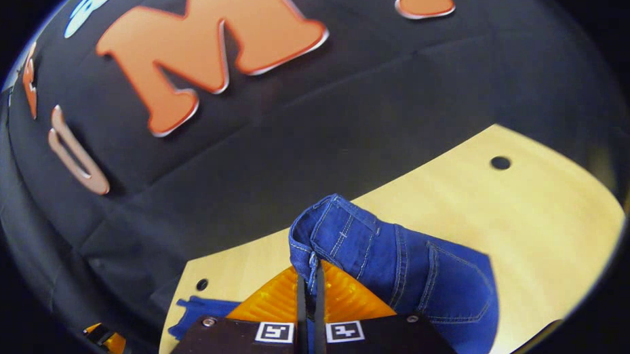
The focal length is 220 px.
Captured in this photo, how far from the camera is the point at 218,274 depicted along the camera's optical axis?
1.584ft

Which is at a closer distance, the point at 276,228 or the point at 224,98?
the point at 224,98

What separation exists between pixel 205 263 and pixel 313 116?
0.558 metres

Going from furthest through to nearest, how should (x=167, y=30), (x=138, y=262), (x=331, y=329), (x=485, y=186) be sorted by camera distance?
(x=138, y=262) → (x=485, y=186) → (x=167, y=30) → (x=331, y=329)

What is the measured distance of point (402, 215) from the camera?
15.30 inches

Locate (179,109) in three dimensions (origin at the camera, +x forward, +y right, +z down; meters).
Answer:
(0.284, -0.217, -0.122)

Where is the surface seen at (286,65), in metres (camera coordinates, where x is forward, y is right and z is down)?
(0.279, -0.040, -0.186)

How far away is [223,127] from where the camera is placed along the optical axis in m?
0.333

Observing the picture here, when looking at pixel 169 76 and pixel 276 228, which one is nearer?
pixel 169 76

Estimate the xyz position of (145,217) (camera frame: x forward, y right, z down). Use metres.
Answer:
(0.426, -0.435, 0.124)

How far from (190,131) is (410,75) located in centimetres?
40.2

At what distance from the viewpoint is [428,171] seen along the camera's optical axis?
1.448ft

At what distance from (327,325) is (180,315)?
0.605 m

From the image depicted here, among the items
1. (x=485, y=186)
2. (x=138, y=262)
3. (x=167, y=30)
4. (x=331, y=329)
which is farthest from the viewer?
(x=138, y=262)

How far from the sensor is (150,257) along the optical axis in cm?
50.2

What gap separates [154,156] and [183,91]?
0.165m

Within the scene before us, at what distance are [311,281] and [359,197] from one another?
391 mm

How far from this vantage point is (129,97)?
0.240 metres

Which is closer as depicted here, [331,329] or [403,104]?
[331,329]

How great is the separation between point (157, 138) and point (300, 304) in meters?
0.382

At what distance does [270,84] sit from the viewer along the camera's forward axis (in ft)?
0.974

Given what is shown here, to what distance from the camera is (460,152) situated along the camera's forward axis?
430mm

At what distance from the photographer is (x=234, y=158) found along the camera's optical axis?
0.379m
